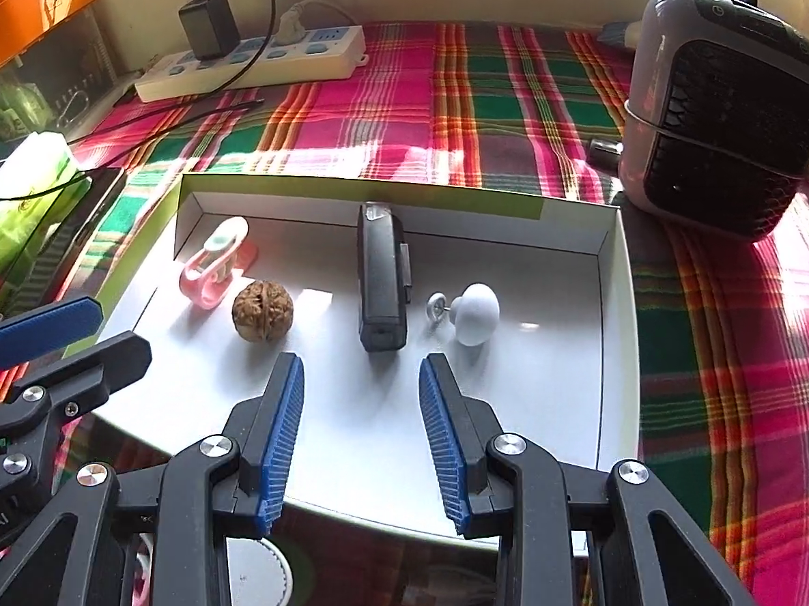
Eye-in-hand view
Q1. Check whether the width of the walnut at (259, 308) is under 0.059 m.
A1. yes

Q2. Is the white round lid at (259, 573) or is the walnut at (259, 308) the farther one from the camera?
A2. the walnut

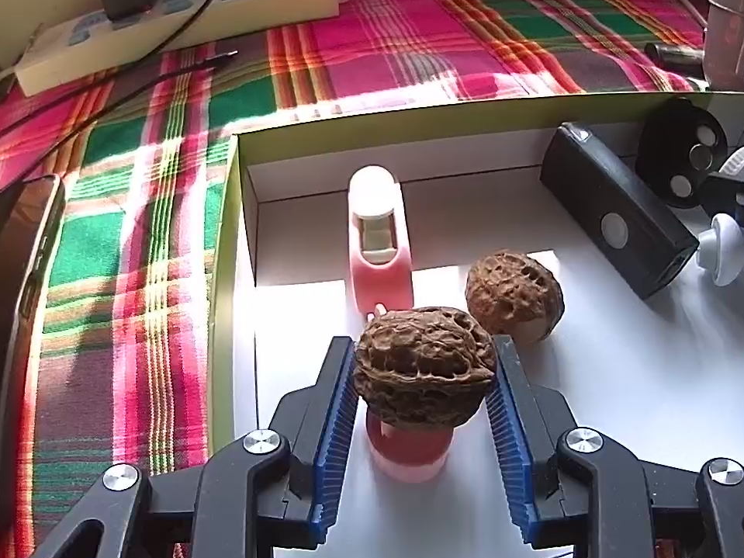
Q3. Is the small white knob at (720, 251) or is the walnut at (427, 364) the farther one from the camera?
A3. the small white knob

